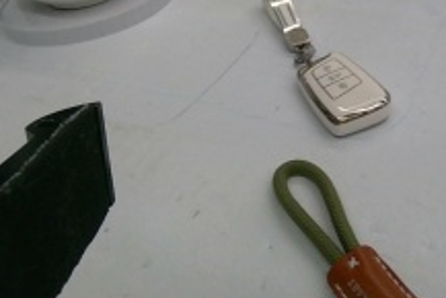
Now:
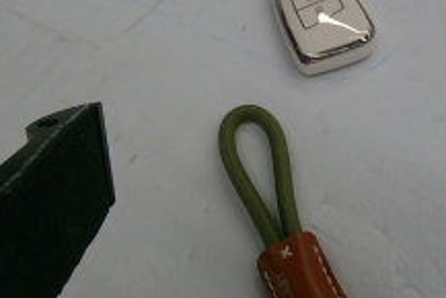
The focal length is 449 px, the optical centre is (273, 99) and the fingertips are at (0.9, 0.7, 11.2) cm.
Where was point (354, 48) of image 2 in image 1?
[376, 110]
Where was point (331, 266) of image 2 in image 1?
[394, 271]
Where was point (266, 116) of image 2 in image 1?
[311, 167]
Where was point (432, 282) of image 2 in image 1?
out of view
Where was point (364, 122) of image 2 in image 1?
[395, 166]
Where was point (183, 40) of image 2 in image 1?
[227, 120]
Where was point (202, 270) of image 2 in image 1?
[275, 295]
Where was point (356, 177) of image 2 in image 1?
[398, 207]
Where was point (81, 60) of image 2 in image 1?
[138, 142]
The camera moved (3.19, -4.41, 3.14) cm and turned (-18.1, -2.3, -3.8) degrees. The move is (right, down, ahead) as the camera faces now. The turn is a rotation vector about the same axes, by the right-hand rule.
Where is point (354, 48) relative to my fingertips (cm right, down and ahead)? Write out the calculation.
In image 1: (376, 110)
Lens distortion: small
Corrected for the turn = (376, 110) rotated by (18.1, 2.3, 3.8) degrees = (404, -28)
Shift in y = -28 - 48 = -76 px
Pixels from centre = -28 - 99 = -127 px
Depth = (focal length * move down - pixels from centre * move ahead) / shift = (449 * (-4.41) - (-127) * 3.14) / (-76) = (-1980.09 - (-398.78)) / (-76) = -1581.31 / (-76) = 20.8 cm
Right of the camera = (x - centre x) * depth / focal length = (354 - 273) * 20.8 / 449 = 3.8 cm
Down from the camera = (y - centre y) * depth / focal length = (48 - 99) * 20.8 / 449 = -2.4 cm
From the fingertips = (right, down, depth) - fingertips = (3.8, -2.4, 20.8) - (0.9, 0.7, 11.2) = (2.9, -3.1, 9.6) cm
Between the fingers? no
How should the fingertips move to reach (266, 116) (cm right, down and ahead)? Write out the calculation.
In image 1: (311, 167)
Lens distortion: small
Corrected for the turn = (311, 167) rotated by (18.1, 2.3, 3.8) degrees = (330, 27)
Shift in y = 27 - 116 = -89 px
Pixels from centre = 27 - 99 = -72 px
Depth = (focal length * move down - pixels from centre * move ahead) / shift = (449 * (-4.41) - (-72) * 3.14) / (-89) = (-1980.09 - (-226.08)) / (-89) = -1754.01 / (-89) = 19.7 cm
Right of the camera = (x - centre x) * depth / focal length = (266 - 273) * 19.7 / 449 = -0.3 cm
Down from the camera = (y - centre y) * depth / focal length = (116 - 99) * 19.7 / 449 = 0.7 cm
From the fingertips = (right, down, depth) - fingertips = (-0.3, 0.7, 19.7) - (0.9, 0.7, 11.2) = (-1.2, 0.0, 8.5) cm
Between the fingers? no
